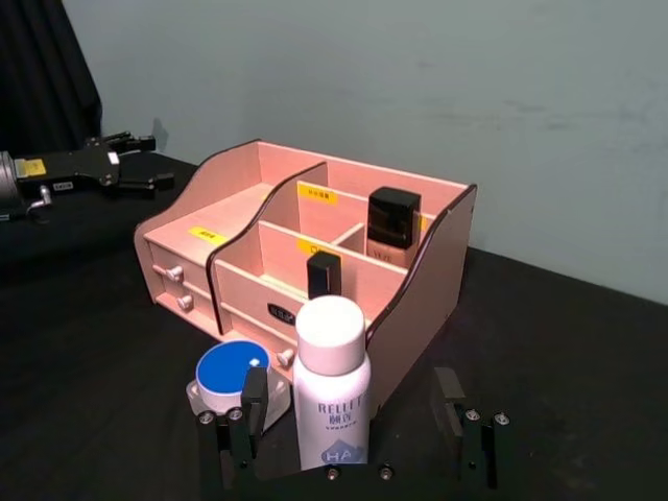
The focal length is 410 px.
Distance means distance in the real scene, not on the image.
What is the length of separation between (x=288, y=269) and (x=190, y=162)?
1.921 ft

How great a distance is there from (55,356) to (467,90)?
51.8cm

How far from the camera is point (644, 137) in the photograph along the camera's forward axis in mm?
398

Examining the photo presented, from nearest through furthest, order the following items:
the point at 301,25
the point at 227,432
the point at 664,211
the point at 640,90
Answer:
the point at 227,432, the point at 640,90, the point at 664,211, the point at 301,25

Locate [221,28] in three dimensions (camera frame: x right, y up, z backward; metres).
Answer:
(-0.178, 0.361, -0.662)

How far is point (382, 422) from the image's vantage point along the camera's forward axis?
318mm

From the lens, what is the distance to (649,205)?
1.378ft

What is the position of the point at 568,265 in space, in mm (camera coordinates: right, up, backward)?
(288, -18, -496)

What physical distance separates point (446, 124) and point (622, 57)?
18.4 centimetres

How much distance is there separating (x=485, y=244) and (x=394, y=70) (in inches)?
10.13

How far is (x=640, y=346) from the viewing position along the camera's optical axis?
38.2 cm

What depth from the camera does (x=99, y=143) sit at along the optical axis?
47.3 centimetres

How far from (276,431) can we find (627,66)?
1.486 ft

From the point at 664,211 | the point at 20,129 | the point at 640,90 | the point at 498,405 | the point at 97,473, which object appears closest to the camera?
the point at 97,473

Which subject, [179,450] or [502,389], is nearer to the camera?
[179,450]

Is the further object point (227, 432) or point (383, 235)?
point (383, 235)

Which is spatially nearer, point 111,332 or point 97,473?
point 97,473

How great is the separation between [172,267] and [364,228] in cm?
19.7

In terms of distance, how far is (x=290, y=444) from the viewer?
306mm

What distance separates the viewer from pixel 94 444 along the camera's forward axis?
30.8 centimetres

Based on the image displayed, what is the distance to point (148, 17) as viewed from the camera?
0.755 meters

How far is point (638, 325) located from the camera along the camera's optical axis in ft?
1.328

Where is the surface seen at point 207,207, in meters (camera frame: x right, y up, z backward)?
(-0.143, 0.050, -0.473)
